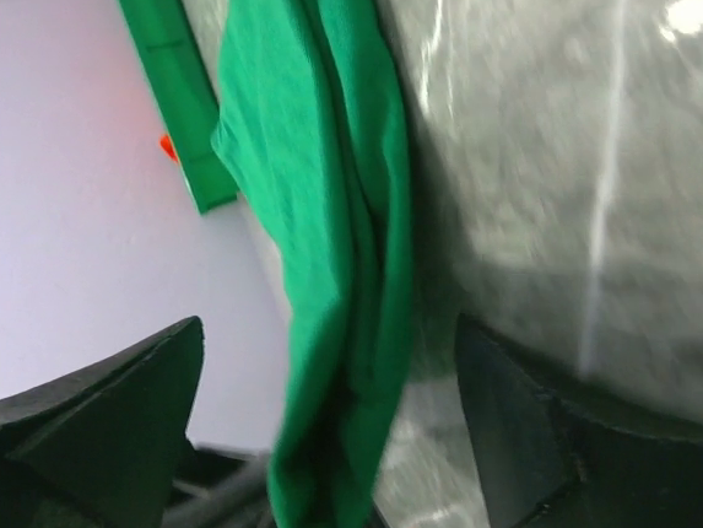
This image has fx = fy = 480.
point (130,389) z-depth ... 4.0 inches.
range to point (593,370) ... 3.9 inches.
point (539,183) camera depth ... 3.8 inches.
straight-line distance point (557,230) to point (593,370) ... 1.2 inches.
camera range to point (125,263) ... 29.4 inches.
